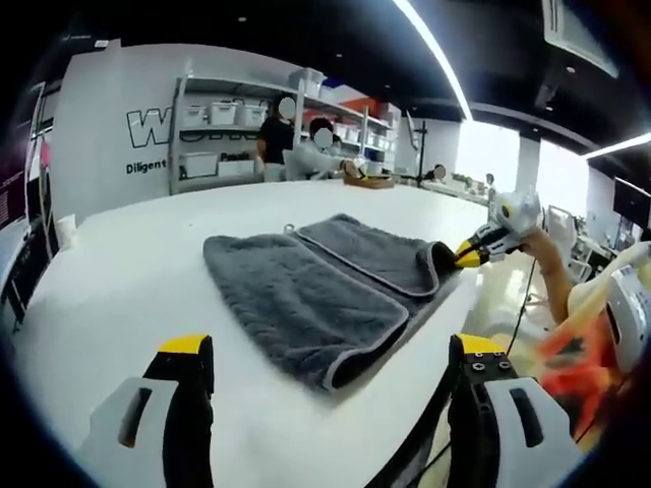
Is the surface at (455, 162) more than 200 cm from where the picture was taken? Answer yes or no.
yes

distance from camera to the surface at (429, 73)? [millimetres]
roughly 2768 mm

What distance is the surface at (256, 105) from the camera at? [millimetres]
roughly 2463 mm

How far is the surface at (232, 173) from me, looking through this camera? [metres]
roughly 2.221 m

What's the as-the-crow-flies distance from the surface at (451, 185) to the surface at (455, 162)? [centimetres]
roughly 225.6 cm

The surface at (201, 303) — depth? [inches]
roughly 8.9 in

